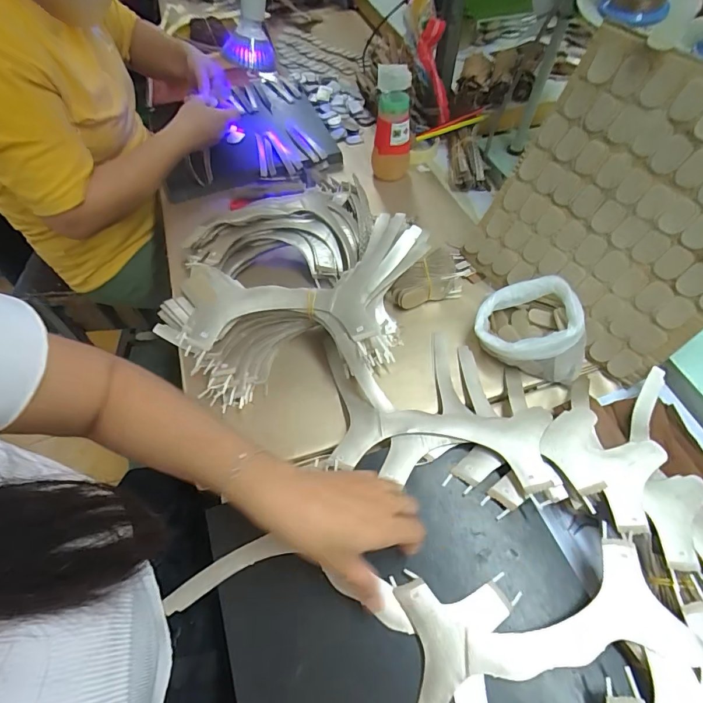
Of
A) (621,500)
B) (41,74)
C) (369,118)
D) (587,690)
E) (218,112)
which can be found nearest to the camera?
(587,690)

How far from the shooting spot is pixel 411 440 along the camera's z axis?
0.443m

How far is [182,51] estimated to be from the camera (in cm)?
72.3

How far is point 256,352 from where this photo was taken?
511 millimetres

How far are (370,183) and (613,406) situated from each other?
524 millimetres

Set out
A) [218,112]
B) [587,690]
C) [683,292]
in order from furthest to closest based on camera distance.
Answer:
[218,112] > [683,292] > [587,690]

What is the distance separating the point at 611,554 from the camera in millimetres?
363

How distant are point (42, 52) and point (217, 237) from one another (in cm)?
32.3

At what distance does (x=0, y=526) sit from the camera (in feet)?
0.597

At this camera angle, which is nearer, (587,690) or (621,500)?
(587,690)

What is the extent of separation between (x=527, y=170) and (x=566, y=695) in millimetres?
534

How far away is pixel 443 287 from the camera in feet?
1.798

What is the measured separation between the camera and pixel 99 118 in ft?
2.103

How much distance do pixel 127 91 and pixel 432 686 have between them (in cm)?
93.7

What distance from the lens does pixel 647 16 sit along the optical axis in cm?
46.3

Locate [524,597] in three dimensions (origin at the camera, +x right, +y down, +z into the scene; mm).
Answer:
(150, 214, 365)

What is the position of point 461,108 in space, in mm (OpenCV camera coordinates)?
(191, -424, 730)

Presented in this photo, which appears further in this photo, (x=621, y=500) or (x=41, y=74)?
(x=41, y=74)

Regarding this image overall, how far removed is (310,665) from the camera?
340mm

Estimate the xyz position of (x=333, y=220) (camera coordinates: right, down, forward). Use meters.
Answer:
(-0.026, -0.184, 0.589)

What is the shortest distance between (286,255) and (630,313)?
0.450m

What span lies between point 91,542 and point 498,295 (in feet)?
1.562

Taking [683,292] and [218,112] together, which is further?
[218,112]
